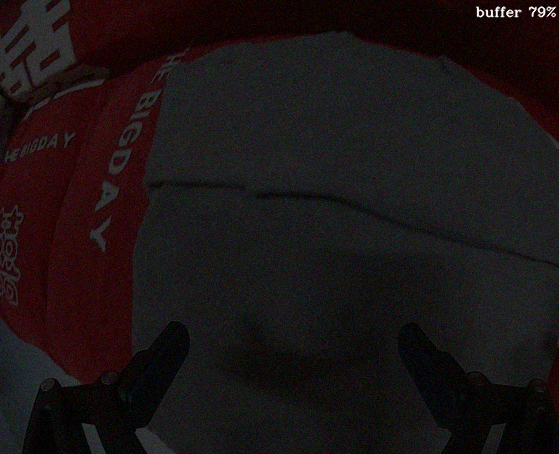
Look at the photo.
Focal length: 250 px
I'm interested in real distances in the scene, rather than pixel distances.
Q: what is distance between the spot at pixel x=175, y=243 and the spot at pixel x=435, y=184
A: My estimate is 8.3 in.
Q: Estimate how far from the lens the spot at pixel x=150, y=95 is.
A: 10.1 in.
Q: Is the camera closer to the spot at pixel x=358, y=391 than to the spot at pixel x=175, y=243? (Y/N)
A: Y.
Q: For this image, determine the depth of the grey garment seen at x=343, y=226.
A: It's roughly 6.9 in from the lens.
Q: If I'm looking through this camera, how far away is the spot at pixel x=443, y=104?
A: 7.4 in.
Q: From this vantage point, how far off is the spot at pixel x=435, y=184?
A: Around 6.7 in.
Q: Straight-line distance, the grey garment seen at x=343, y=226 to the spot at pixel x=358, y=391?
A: Roughly 4.7 in.
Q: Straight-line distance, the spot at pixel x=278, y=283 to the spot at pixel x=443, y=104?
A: That's roughly 8.9 in.
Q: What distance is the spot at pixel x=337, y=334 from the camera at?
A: Looks like 6.2 in.
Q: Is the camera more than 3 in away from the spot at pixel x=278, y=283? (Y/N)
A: Y.
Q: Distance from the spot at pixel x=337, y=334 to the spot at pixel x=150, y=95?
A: roughly 12.9 in
